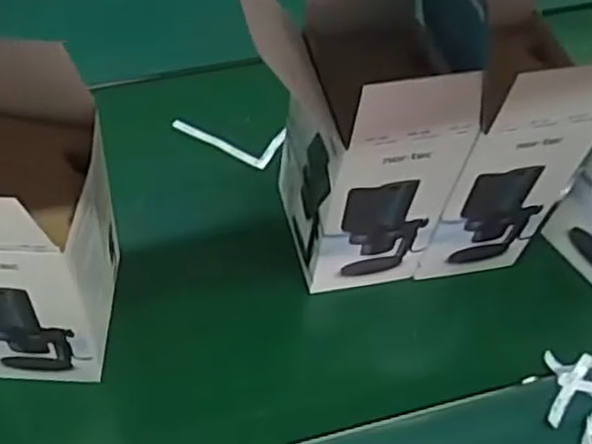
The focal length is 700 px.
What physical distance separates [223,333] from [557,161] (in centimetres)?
40.5

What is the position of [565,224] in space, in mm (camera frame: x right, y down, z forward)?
(290, 2, 798)

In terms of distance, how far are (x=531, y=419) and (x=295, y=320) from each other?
0.899ft

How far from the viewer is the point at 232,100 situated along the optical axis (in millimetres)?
879

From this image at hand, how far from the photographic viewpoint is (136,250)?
81.1 cm

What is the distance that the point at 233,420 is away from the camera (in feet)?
2.66

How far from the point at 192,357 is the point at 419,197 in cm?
33.5

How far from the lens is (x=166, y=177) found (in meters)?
0.85

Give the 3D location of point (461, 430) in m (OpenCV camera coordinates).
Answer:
(0.152, 0.195, 0.676)

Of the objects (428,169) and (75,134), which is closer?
(75,134)

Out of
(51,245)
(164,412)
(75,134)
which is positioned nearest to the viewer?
(51,245)

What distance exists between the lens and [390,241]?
705 millimetres

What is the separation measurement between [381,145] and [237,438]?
0.41 meters

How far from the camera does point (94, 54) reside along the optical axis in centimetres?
113.9

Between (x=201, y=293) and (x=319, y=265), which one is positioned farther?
(x=201, y=293)

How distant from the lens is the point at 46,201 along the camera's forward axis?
512 mm

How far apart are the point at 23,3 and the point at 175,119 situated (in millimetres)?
407

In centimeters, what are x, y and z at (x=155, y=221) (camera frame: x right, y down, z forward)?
(-17.0, -0.1, 82.9)

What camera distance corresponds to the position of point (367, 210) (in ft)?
2.13

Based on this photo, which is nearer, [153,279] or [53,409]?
[53,409]

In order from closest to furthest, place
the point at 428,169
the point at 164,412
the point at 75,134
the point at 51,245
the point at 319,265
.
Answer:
the point at 51,245 < the point at 75,134 < the point at 428,169 < the point at 319,265 < the point at 164,412

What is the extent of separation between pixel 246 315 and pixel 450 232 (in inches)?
10.22

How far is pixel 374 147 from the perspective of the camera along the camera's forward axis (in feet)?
1.89
